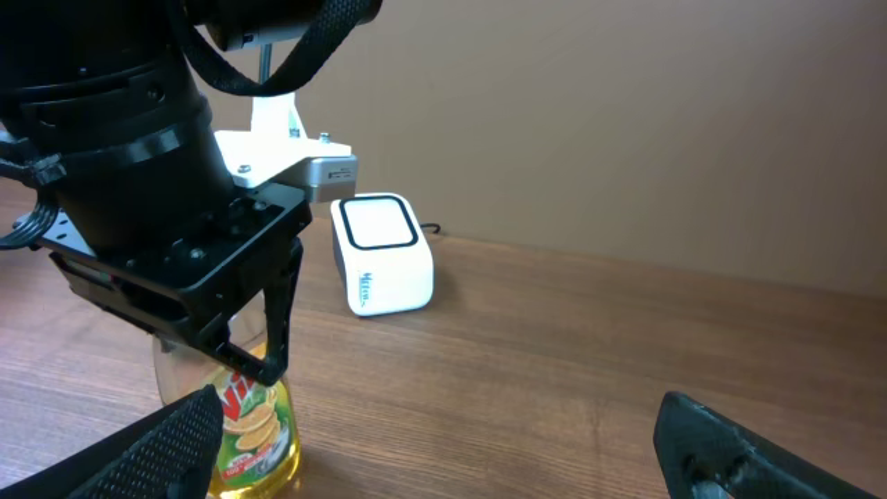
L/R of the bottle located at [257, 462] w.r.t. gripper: left
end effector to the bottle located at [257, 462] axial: 0.097 m
